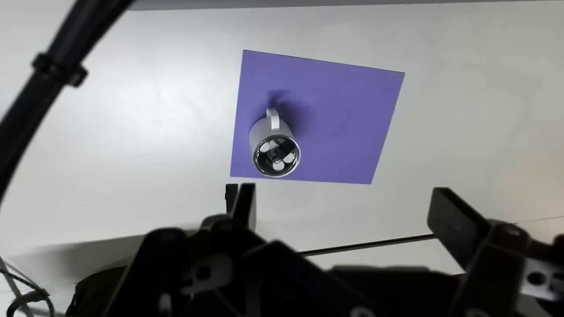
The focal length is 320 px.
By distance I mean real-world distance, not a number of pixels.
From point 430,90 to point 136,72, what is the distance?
573mm

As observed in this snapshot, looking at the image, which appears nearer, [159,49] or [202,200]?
[159,49]

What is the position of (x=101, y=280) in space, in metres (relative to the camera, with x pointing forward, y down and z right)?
(0.712, 0.266, -0.402)

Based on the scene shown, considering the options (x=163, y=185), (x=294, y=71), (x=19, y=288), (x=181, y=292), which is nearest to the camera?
(x=181, y=292)

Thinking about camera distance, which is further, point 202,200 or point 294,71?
point 202,200

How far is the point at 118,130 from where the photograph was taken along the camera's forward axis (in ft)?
1.96

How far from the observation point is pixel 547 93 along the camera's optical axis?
73.6 centimetres

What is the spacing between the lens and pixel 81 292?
2.320ft

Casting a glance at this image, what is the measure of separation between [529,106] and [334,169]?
0.47m

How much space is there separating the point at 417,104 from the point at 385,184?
0.20 metres

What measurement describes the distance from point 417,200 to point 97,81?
2.443 feet

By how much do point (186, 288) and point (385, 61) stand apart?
0.61 m

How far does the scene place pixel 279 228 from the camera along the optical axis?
77.3 cm

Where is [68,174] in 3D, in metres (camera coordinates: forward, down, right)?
(0.616, 0.027, -0.411)

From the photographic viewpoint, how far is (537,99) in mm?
739

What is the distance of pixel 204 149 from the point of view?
643 mm

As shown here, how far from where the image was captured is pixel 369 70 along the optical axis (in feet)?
2.07

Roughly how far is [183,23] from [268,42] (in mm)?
146

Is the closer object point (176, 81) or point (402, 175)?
point (176, 81)

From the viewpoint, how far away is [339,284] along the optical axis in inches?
3.10

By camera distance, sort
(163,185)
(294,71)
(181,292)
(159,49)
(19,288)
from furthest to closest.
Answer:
(19,288), (163,185), (294,71), (159,49), (181,292)

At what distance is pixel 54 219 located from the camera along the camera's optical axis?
655 millimetres

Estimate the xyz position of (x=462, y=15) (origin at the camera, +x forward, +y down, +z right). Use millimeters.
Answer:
(616, -277, 340)
